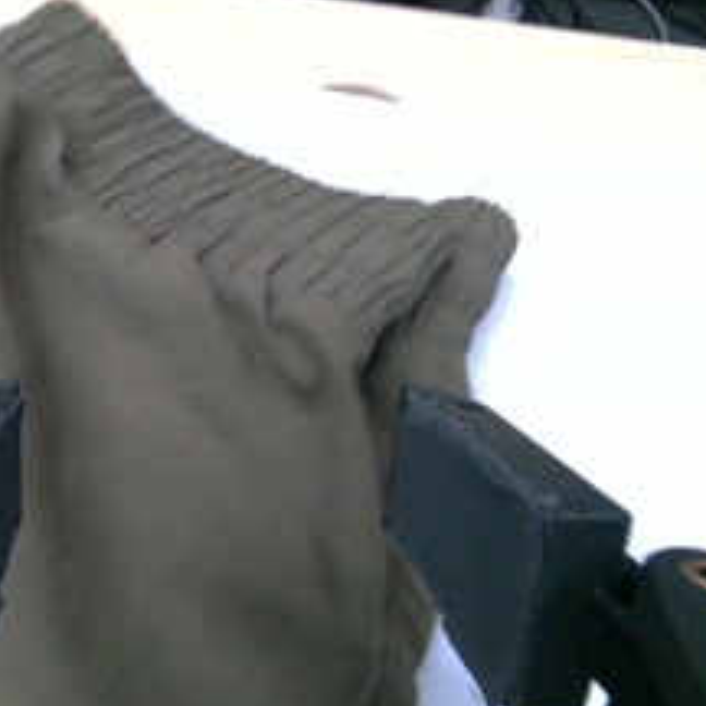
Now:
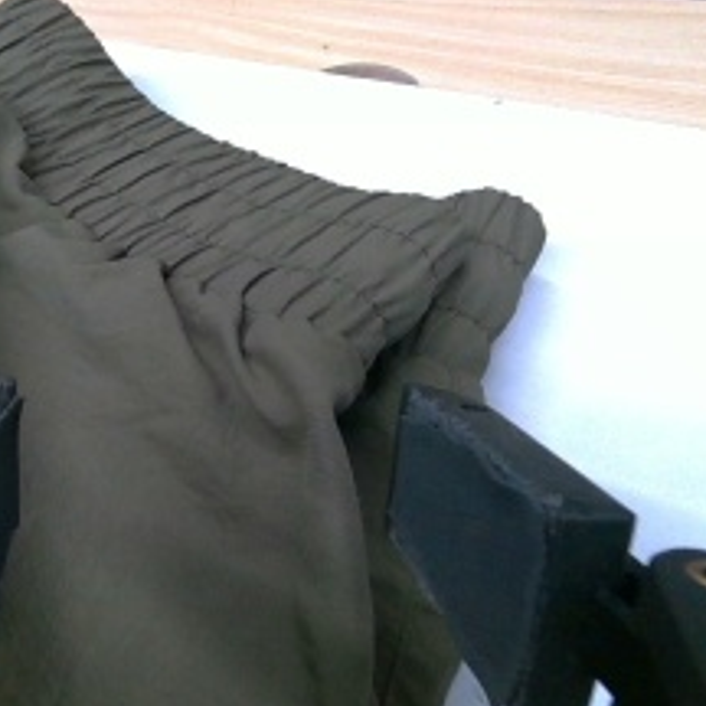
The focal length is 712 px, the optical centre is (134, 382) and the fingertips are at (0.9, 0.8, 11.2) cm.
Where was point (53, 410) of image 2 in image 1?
[96, 374]
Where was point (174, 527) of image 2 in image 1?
[206, 477]
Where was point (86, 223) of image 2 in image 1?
[121, 213]
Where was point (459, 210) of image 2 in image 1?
[447, 213]
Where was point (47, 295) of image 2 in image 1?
[89, 274]
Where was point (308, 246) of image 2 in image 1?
[320, 239]
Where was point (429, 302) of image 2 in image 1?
[424, 288]
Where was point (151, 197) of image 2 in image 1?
[178, 192]
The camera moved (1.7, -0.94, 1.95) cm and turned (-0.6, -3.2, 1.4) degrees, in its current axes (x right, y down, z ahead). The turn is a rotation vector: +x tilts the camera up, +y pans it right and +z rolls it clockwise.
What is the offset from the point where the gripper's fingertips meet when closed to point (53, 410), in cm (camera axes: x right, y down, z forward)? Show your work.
Same point in image 1: (96, 374)
Lens distortion: small
With the camera's turn undone = (96, 374) rotated by (0.6, 3.2, -1.4) degrees = (136, 367)
Shift in x = 136 − 53 = 83 px
Pixels from centre = 136 − 134 = 2 px
Depth = (focal length × move right − pixels from centre × move ahead) / shift = (712 × 1.7 − 2 × 1.95) / 83 = (1210.4 − 3.9) / 83 = 1206.5 / 83 = 14.5 cm
Right of the camera = (x − centre x) × depth / focal length = (53 − 134) × 14.5 / 712 = -1.6 cm
Down from the camera = (y − centre y) × depth / focal length = (410 − 382) × 14.5 / 712 = 0.6 cm
Offset = (right, down, depth) − fingertips = (-1.6, 0.6, 14.5) − (0.9, 0.8, 11.2) = (-2.5, -0.2, 3.3) cm
If I closed now, would that point be between the fingertips? no
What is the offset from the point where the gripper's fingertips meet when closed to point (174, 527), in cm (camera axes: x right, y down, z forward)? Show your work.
Same point in image 1: (206, 477)
Lens distortion: small
With the camera's turn undone = (206, 477) rotated by (0.6, 3.2, -1.4) degrees = (249, 468)
Shift in x = 249 − 174 = 75 px
Pixels from centre = 249 − 134 = 115 px
Depth = (focal length × move right − pixels from centre × move ahead) / shift = (712 × 1.7 − 115 × 1.95) / 75 = (1210.4 − 224.25) / 75 = 986.15 / 75 = 13.1 cm
Right of the camera = (x − centre x) × depth / focal length = (174 − 134) × 13.1 / 712 = 0.7 cm
Down from the camera = (y − centre y) × depth / focal length = (527 − 382) × 13.1 / 712 = 2.7 cm
Offset = (right, down, depth) − fingertips = (0.7, 2.7, 13.1) − (0.9, 0.8, 11.2) = (-0.2, 1.9, 1.9) cm
If I closed now, would that point be between the fingertips? no
